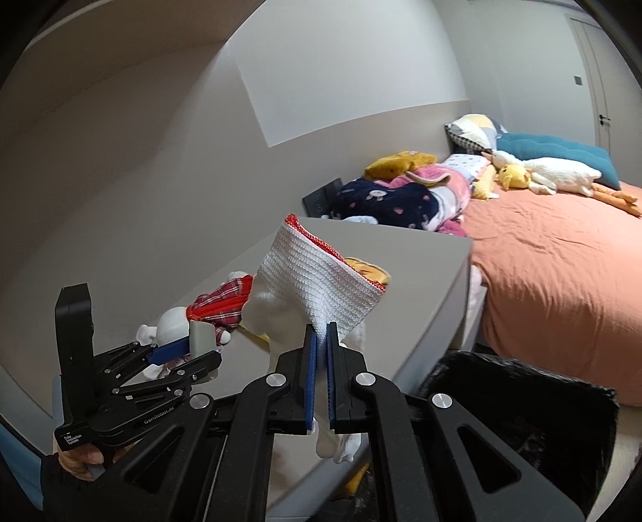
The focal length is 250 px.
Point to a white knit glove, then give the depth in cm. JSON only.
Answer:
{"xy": [316, 276], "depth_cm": 12.4}

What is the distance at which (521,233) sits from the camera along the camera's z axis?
726mm

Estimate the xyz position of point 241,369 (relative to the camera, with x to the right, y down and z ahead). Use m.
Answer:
(-0.109, 0.135, 0.304)

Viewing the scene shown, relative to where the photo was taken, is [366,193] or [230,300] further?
[366,193]

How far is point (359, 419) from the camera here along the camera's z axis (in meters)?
0.066

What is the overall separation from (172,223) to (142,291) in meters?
0.174

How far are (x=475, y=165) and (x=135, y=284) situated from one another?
5.438 ft

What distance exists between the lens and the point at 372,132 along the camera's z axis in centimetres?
86.3

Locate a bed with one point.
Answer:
[553,249]

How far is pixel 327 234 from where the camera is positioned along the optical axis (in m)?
0.552

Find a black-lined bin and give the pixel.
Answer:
(521, 409)

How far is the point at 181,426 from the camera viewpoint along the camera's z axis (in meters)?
0.053

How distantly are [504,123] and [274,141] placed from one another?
261.3 centimetres

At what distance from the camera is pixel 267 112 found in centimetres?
56.5

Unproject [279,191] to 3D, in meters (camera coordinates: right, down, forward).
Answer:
(-0.118, -0.218, 0.658)

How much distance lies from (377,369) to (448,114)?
6.299 ft

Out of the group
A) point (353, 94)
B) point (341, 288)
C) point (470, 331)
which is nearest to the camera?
point (341, 288)

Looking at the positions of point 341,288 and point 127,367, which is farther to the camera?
point 127,367

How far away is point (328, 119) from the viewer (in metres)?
0.707

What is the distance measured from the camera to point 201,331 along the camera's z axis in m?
0.209
